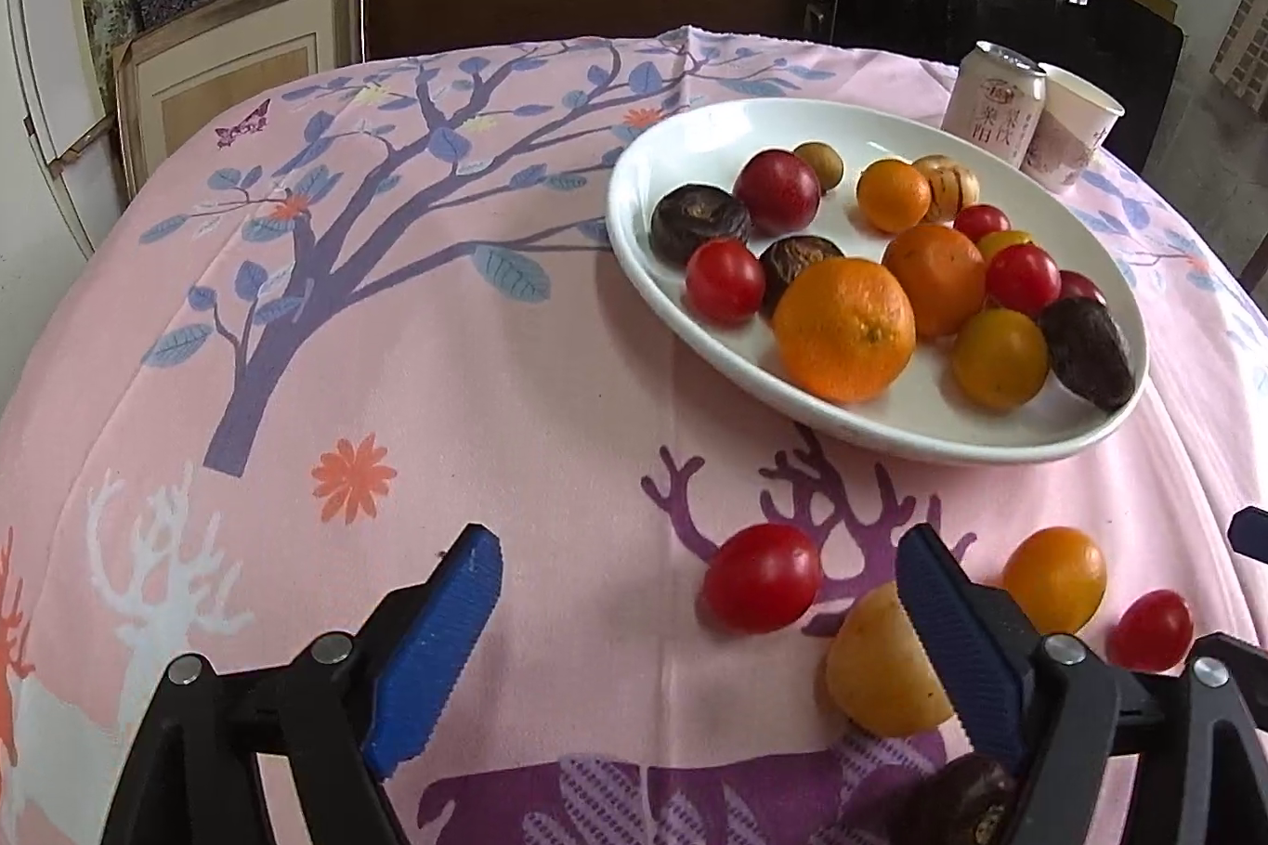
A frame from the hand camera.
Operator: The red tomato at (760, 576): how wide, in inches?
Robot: Approximately 1.2 in
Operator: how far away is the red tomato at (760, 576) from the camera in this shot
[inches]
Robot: Approximately 5.3 in
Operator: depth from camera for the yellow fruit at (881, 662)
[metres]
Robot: Approximately 0.118 m
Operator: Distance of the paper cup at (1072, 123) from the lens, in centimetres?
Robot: Approximately 30.5 cm
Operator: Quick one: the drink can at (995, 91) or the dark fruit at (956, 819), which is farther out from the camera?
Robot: The drink can
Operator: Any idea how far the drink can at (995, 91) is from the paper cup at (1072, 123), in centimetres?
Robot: Approximately 6.9 cm
